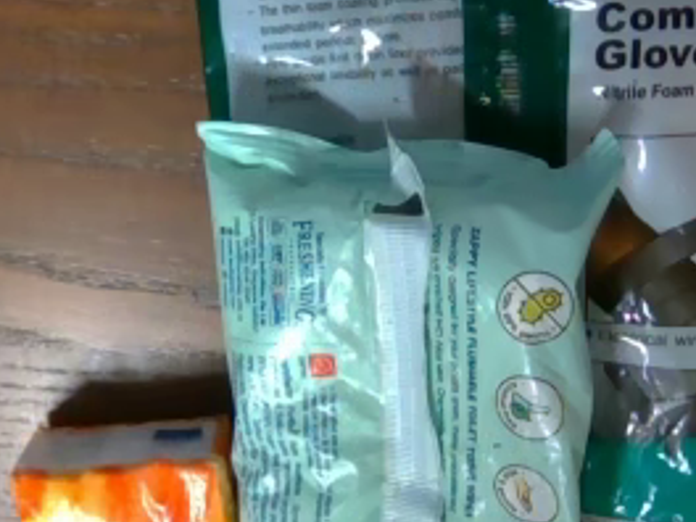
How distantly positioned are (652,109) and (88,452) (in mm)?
143

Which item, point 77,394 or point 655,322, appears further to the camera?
point 77,394

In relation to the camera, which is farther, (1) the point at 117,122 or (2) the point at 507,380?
(1) the point at 117,122

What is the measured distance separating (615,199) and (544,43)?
0.034 metres

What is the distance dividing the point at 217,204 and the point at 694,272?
0.098m

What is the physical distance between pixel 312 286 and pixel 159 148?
5.7cm

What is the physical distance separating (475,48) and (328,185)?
4.1 cm

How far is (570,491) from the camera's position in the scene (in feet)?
0.544

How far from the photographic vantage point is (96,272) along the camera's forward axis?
20.6 centimetres

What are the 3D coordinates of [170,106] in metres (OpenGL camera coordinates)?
(-0.041, 0.035, -0.195)

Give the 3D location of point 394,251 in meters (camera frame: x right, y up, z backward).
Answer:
(0.008, 0.002, -0.162)

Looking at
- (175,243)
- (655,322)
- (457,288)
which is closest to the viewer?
(457,288)

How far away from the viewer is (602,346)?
0.184m

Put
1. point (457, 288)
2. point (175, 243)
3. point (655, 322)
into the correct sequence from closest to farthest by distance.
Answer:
1. point (457, 288)
2. point (655, 322)
3. point (175, 243)

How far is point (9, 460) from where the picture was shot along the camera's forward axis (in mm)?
220

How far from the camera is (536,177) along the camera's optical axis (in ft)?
0.540

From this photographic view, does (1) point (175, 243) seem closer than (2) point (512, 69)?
No

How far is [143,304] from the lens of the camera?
0.681 feet

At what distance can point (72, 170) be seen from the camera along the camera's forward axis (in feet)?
0.653

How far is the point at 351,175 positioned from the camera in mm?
166

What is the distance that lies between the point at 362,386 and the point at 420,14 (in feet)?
0.245

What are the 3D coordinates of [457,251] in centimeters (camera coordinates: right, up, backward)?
(2.0, 0.2, -16.0)

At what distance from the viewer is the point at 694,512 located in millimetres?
193
